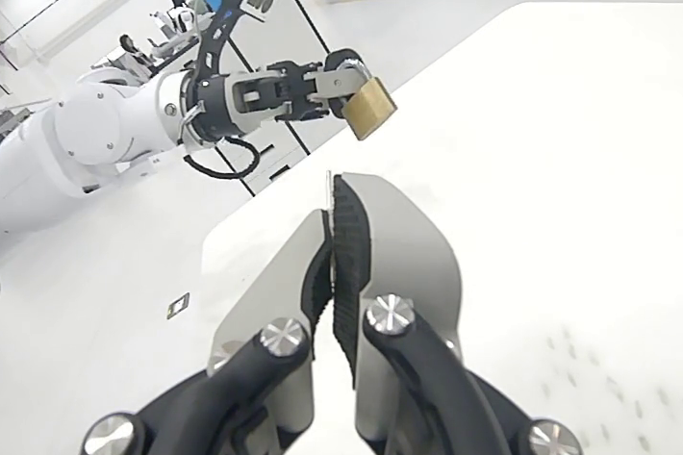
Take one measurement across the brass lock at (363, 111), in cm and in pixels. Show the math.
Real span ~ 4.1 cm
Edge pixels: (349, 124), (387, 91)
Apparent span = sqrt((387 - 349)**2 + (124 - 91)**2) = 50 px
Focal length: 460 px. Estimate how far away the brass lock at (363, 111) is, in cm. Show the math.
Distance = focal length * real span / apparent span = 460 * 4.1 / 50 = 37.7 cm
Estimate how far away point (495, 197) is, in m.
0.373
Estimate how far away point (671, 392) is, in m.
0.197
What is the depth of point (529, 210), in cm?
33.9
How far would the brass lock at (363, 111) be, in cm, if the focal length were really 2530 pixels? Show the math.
Distance = focal length * real span / apparent span = 2530 * 4.1 / 50 = 207.5 cm
